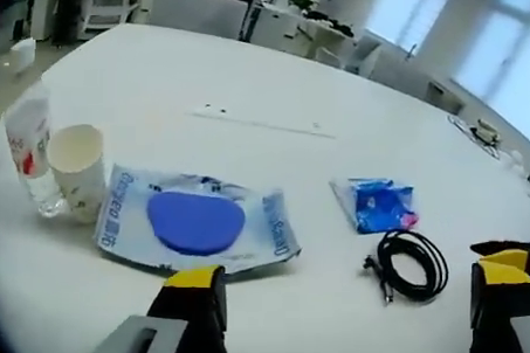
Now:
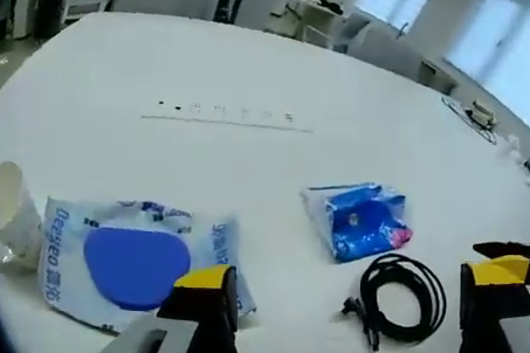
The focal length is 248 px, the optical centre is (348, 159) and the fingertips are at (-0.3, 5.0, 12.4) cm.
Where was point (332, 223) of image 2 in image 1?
[356, 202]
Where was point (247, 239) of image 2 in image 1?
[291, 207]
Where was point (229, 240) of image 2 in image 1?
[278, 207]
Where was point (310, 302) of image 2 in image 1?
[339, 258]
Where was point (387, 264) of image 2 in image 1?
[399, 237]
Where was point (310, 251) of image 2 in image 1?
[338, 223]
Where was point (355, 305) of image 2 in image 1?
[373, 262]
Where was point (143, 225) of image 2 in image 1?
[202, 192]
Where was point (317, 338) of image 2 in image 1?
[343, 286]
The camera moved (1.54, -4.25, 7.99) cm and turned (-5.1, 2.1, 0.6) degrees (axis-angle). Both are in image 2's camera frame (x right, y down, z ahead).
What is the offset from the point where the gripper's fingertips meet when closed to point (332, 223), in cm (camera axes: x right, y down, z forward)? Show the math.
In image 1: (356, 202)
Lens distortion: small
With the camera's turn undone = (356, 202) rotated by (5.1, -2.1, -0.6) degrees = (347, 179)
Shift in y = 179 - 223 = -44 px
Pixels from centre = 179 - 159 = 20 px
Depth = (focal length * move down - pixels from centre * move ahead) / shift = (248 * (-4.25) - 20 * 7.99) / (-44) = (-1054 - 159.8) / (-44) = -1213.8 / (-44) = 27.6 cm
Right of the camera ≈ -1.8 cm
Down from the camera ≈ 7.3 cm
From the fingertips = (right, down, depth) - fingertips = (-1.8, 7.3, 27.6) - (-0.3, 5.0, 12.4) = (-1.5, 2.3, 15.2) cm
Would the fingertips close on that exact spot? no
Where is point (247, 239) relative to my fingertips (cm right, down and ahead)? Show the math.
In image 1: (291, 207)
Lens distortion: too large to triangulate
Estimated depth ≈ 22.7 cm
Right of the camera ≈ -10.2 cm
Down from the camera ≈ 8.1 cm
From the fingertips = (right, down, depth) - fingertips = (-10.2, 8.1, 22.7) - (-0.3, 5.0, 12.4) = (-9.9, 3.1, 10.3) cm
Would the fingertips close on that exact spot? no
